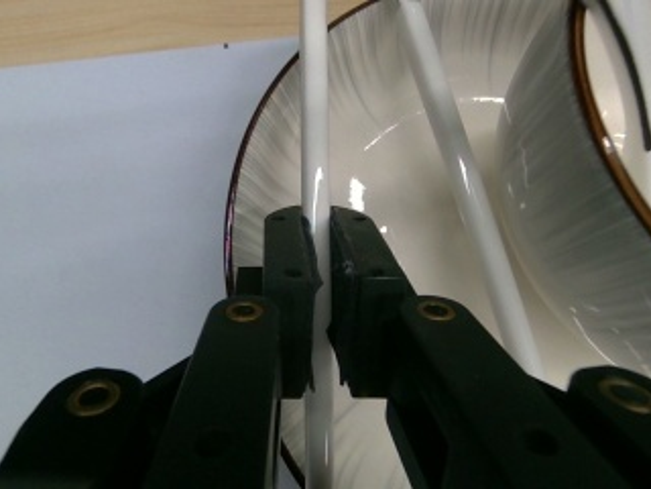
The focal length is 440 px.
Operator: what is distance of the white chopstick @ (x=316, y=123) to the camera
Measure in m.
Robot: 0.107 m or so.
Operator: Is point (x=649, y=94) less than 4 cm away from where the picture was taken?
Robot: no
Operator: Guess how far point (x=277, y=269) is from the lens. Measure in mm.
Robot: Somewhere near 83 mm.
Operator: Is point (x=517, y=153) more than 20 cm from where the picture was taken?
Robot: no
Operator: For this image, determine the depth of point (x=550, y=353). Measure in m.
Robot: That's 0.132 m.
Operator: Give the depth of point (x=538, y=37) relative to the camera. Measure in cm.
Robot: 9.5 cm, roughly.
